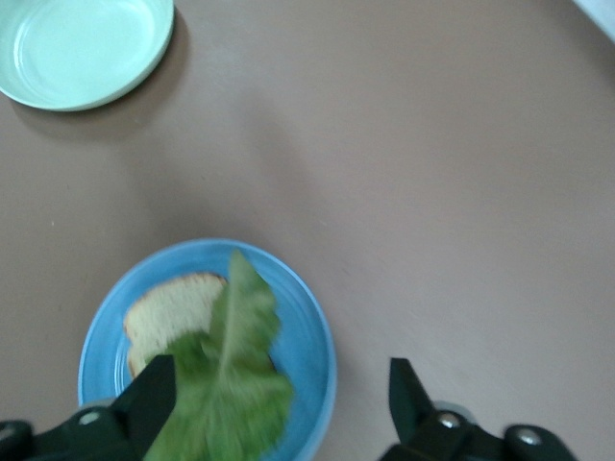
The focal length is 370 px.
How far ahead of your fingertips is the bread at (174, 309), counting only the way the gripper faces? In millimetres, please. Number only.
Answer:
129
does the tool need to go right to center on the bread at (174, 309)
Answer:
no
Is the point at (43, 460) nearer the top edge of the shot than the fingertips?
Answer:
no
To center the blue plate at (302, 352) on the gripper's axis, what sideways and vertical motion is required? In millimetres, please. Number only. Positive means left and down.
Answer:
[-6, +49]
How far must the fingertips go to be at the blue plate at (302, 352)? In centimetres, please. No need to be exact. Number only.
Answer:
13
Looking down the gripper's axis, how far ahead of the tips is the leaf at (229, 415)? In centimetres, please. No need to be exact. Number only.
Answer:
9
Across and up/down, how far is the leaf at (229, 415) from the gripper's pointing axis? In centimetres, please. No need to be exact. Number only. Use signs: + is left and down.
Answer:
[+5, +8]
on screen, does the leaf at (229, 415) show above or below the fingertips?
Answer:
below
